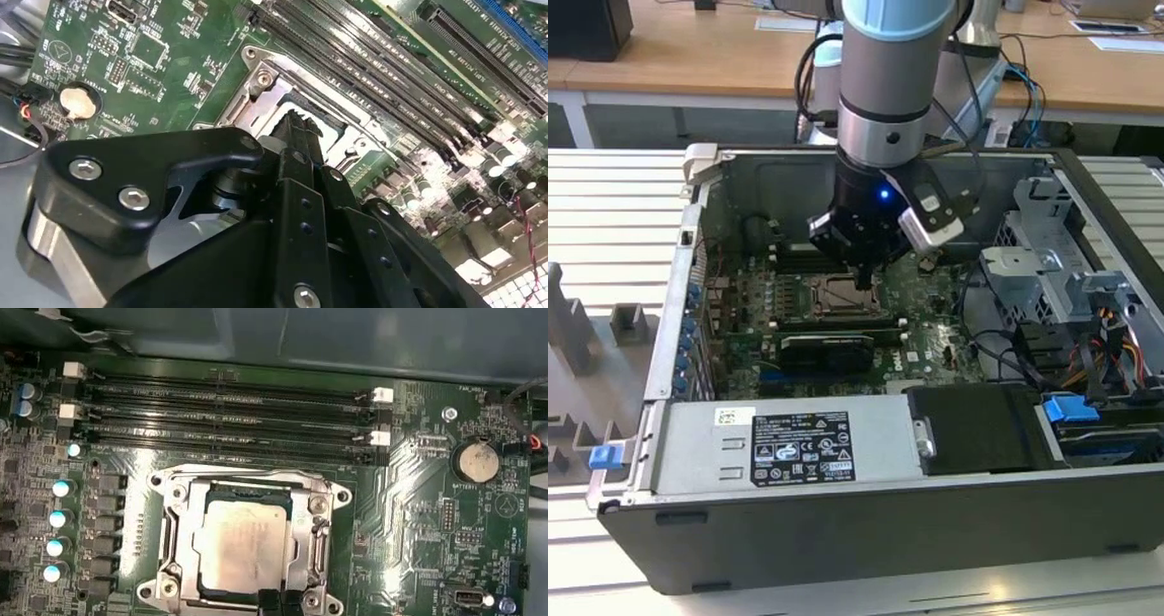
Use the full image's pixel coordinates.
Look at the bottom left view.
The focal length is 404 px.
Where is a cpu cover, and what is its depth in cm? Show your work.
Location: (175, 534)
Opposite edges: (161, 538), (328, 551)
Size in the image = √((328 - 161)² + (551 - 538)²) = 168 px
Real size ≈ 8.2 cm
Depth = focal length × real size / size in the image = 404 × 8.2 / 168 = 19.7 cm
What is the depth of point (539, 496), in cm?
21.6
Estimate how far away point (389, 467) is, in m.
0.204
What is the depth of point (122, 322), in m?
0.176
